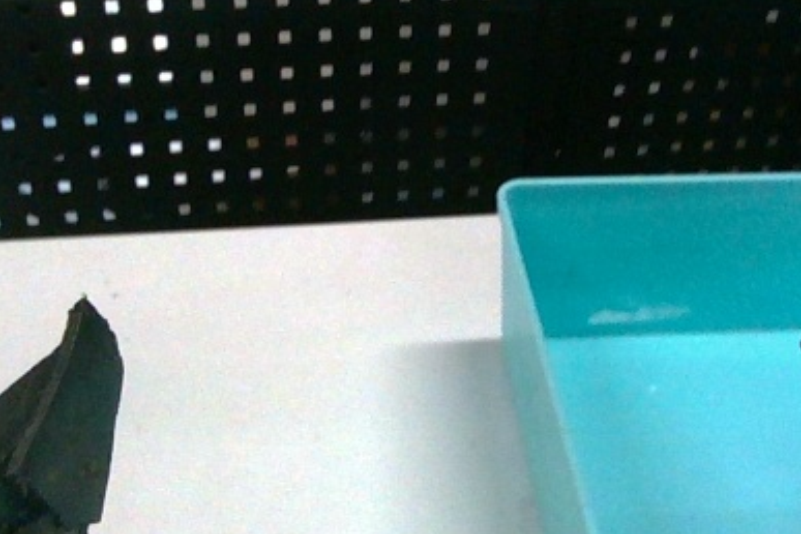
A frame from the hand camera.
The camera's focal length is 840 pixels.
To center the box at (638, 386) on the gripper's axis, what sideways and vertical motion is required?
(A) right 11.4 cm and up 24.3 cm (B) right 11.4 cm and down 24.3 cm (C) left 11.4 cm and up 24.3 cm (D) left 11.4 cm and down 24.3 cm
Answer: B
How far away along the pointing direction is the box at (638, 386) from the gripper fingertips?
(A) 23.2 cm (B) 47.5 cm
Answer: A
